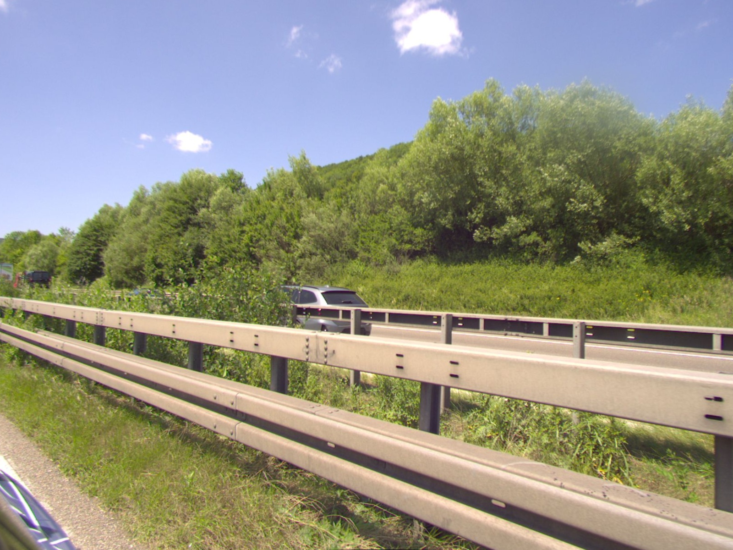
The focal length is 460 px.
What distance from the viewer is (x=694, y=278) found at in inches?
802

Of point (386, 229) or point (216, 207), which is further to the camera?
point (216, 207)

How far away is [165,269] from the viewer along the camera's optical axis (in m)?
55.2

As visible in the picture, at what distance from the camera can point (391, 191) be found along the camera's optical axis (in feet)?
126

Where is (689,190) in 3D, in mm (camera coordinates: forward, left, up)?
(19962, -14507, 3693)

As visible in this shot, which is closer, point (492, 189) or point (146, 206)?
point (492, 189)

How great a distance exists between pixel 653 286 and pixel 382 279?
16.3 m

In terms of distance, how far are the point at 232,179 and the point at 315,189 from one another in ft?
49.6

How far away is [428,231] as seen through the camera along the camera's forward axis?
33.1 meters

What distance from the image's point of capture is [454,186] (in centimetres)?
2729

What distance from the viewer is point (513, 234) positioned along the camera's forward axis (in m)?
26.6

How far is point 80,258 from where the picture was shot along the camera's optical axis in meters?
74.1

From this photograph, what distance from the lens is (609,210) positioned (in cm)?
2373

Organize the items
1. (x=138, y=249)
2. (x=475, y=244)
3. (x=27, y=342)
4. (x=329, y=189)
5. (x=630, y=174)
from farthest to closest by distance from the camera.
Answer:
(x=138, y=249) > (x=329, y=189) > (x=475, y=244) > (x=630, y=174) > (x=27, y=342)

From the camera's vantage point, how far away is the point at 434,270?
2994 cm

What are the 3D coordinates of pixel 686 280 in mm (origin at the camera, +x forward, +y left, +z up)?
(20367, -14650, -238)

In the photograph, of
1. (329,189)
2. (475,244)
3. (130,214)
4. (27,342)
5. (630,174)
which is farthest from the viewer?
(130,214)

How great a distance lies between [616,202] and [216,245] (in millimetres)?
35895

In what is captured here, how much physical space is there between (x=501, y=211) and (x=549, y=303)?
21.5 ft

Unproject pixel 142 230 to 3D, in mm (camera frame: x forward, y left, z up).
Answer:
(61660, 29586, 5713)

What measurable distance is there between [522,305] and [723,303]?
27.4 feet

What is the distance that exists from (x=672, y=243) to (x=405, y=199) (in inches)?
697

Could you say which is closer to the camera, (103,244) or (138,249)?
(138,249)
